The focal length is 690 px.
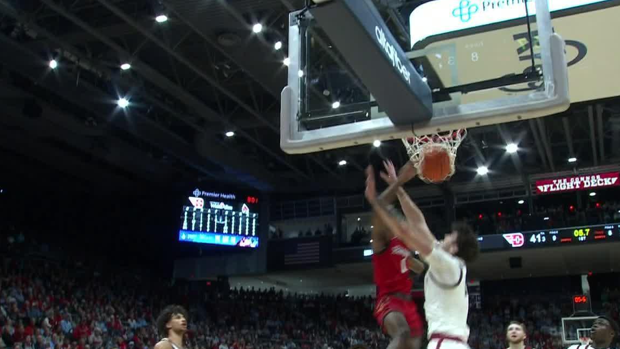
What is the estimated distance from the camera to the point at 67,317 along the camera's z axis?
17819mm

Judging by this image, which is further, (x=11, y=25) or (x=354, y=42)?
(x=11, y=25)

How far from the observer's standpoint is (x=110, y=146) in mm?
24666

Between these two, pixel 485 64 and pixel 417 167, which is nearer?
pixel 417 167

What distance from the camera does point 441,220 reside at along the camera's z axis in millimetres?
27547

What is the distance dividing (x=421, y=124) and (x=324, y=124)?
81 centimetres

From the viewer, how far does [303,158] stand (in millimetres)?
27181

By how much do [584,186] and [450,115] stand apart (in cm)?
2092

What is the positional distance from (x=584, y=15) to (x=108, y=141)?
20.7 m

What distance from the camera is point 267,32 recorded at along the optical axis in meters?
17.4

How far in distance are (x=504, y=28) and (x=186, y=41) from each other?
13.8 m

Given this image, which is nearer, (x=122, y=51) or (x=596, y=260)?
(x=122, y=51)

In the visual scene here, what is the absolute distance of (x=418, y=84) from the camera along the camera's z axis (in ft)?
17.5

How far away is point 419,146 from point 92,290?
1821 cm

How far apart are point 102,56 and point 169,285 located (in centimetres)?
1069

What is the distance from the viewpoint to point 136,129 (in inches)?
891

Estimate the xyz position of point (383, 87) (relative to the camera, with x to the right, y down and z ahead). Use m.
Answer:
(0.56, -0.67, 5.27)

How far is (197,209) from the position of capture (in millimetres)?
24175

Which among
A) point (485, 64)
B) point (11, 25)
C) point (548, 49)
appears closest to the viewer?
point (548, 49)

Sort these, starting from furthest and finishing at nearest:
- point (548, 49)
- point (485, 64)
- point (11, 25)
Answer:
1. point (11, 25)
2. point (485, 64)
3. point (548, 49)

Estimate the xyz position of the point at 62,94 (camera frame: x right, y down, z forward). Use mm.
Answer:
(-7181, -2320, 20016)

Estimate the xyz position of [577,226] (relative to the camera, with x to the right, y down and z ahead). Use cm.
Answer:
(917, 177, 2339)

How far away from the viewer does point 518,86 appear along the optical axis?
5.18 m
